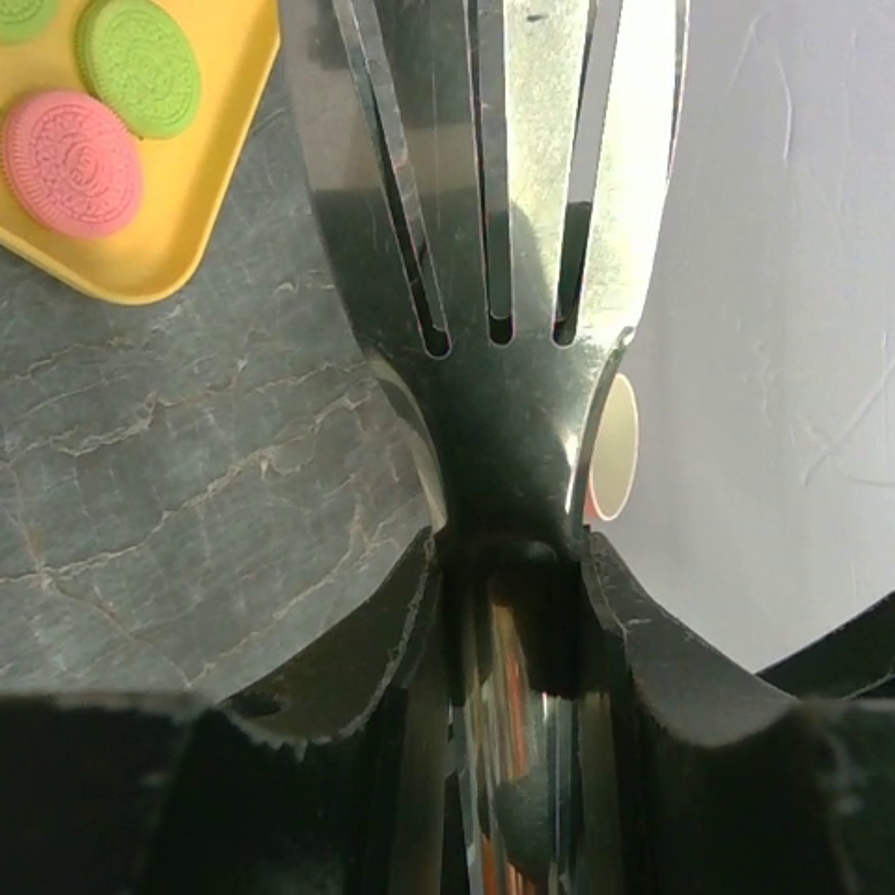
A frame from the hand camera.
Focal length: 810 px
Must the pink macaron at x=69, y=150 travel right to line up horizontally with the gripper, which stays where it is? True or false?
Answer: true
Toward which side of the photo does the green macaron at x=131, y=41 have to be moved to sit in line with the gripper?
Answer: right
